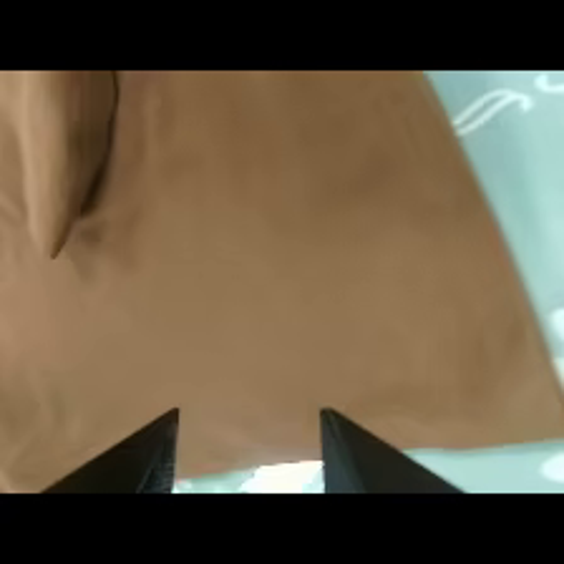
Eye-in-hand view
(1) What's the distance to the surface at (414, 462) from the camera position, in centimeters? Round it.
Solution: Around 15 centimeters.
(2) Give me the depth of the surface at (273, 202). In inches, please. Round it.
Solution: Roughly 10 inches.
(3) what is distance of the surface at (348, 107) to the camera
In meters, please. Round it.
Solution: I'd say 0.22 meters.
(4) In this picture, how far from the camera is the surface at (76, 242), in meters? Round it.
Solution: Approximately 0.34 meters.
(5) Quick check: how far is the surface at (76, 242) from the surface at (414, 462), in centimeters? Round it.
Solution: They're about 25 centimeters apart.
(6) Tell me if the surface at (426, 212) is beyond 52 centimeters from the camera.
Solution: no
